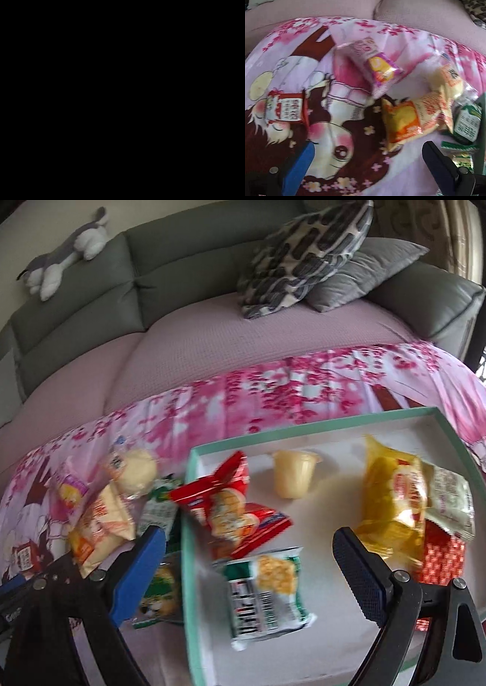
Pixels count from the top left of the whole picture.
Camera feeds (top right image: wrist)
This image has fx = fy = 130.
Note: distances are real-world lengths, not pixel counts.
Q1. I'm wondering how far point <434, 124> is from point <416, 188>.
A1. 8.3 cm

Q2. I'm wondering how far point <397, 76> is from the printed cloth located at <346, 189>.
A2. 16.6 cm

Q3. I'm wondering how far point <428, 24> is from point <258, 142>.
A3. 45.5 cm

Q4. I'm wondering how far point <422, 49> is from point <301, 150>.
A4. 25.5 cm

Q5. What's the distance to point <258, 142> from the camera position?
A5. 14.9 cm

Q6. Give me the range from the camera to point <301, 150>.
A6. 8.4 cm

